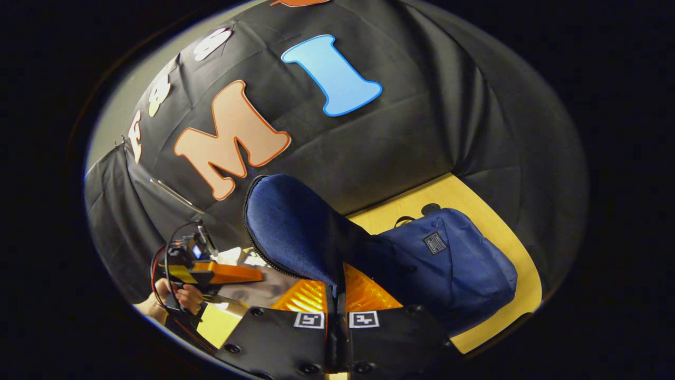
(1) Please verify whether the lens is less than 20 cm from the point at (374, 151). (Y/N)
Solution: N.
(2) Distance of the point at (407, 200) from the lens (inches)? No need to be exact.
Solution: 18 in.
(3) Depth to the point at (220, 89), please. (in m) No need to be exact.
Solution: 0.28 m.
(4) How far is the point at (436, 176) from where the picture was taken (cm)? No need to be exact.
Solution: 44 cm.
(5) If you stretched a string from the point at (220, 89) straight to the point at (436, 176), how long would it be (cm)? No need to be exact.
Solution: 68 cm.
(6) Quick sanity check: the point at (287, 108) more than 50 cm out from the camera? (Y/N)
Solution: N.
